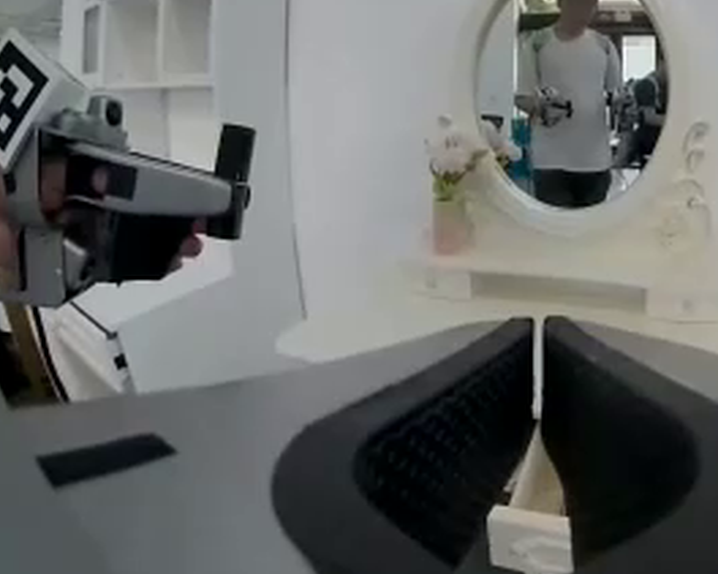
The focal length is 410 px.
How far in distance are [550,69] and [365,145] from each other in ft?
1.778

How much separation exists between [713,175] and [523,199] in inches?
17.23

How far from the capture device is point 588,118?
738 millimetres

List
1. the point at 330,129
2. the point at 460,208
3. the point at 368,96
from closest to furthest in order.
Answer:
the point at 460,208, the point at 368,96, the point at 330,129

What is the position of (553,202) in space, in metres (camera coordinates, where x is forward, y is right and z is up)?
(0.863, 0.430, 0.175)

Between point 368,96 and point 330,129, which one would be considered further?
point 330,129

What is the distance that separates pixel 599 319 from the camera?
745 mm

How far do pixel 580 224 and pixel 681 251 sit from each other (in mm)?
232

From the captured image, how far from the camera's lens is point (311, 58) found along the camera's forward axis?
3.691ft

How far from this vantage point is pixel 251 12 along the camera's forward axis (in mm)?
1053

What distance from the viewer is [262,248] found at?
1.323 m

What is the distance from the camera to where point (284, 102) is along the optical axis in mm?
1244

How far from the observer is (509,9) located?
741 mm

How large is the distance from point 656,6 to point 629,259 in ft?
1.825

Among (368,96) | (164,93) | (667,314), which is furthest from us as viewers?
(164,93)

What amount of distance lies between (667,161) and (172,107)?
1.742 metres

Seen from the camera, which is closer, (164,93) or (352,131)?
(352,131)

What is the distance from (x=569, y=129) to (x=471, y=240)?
35.6 cm

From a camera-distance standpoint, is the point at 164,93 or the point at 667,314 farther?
the point at 164,93

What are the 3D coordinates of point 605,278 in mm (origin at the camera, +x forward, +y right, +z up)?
(731, 466, -11)

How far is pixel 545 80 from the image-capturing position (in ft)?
2.506

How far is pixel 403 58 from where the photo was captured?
0.939 metres

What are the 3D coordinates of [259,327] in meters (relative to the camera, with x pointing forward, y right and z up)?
(1.371, -0.294, -0.124)
